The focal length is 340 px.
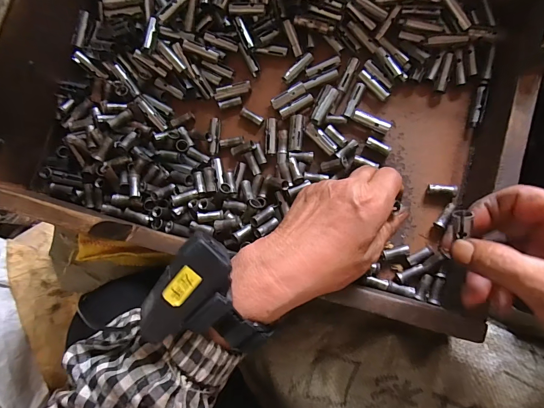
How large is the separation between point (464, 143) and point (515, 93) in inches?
2.45

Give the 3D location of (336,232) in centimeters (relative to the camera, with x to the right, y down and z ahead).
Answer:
(4.5, 2.0, 24.0)

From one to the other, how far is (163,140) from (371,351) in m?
0.29

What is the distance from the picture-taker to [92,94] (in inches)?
13.85

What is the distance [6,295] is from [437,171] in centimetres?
61.4

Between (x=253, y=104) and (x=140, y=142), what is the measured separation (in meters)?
0.12

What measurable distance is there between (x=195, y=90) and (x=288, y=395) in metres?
0.32

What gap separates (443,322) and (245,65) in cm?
30.6

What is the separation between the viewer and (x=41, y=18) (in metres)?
0.32

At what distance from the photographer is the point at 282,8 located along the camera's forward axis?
350 mm

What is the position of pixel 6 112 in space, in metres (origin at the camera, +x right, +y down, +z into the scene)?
(-0.238, -0.082, 0.307)

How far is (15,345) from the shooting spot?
1.578 ft

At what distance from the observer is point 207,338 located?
23.0 centimetres

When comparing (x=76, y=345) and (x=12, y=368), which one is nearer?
(x=76, y=345)

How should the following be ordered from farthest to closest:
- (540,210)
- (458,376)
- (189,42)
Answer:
(189,42) → (458,376) → (540,210)

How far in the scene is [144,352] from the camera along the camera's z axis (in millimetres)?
235

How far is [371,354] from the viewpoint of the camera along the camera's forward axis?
323mm

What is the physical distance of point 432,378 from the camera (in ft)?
1.01

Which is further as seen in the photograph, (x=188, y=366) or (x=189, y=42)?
(x=189, y=42)

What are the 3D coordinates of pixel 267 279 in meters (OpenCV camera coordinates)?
(-0.003, 0.051, 0.234)

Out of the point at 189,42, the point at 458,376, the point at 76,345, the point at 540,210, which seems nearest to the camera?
the point at 540,210

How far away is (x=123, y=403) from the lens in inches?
8.71

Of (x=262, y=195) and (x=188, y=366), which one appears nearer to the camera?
(x=188, y=366)
